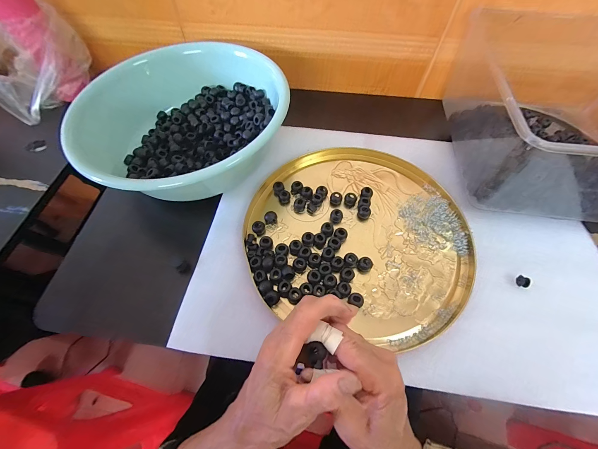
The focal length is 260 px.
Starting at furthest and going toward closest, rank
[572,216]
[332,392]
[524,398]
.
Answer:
[572,216] > [524,398] > [332,392]

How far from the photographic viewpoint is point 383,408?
19.9cm

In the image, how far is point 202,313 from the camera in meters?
0.314

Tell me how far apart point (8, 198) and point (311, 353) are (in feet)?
1.773

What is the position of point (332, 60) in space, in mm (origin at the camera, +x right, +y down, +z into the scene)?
(65, -316, 507)

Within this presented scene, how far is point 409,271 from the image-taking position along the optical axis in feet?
1.085

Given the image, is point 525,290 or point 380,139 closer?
point 525,290

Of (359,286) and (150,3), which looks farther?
(150,3)

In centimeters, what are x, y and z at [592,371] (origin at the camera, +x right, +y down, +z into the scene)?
(31.3, 15.7, 27.9)

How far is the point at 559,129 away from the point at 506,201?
260mm

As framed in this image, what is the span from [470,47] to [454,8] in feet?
0.229

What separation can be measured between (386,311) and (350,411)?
12.9 centimetres

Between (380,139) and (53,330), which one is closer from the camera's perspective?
(53,330)

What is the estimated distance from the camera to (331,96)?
1.855 ft

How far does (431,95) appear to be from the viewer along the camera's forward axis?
0.514 m

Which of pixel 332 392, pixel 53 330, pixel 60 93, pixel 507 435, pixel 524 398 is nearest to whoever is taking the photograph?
pixel 332 392

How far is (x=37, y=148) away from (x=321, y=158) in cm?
47.2

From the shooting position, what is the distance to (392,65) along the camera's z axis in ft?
1.599

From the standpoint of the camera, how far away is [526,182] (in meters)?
0.312

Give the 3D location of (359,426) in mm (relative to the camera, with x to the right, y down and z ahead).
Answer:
(46, 152, 198)

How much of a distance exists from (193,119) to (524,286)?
519 millimetres

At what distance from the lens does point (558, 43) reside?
1.418 feet

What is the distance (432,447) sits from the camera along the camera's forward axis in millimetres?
455
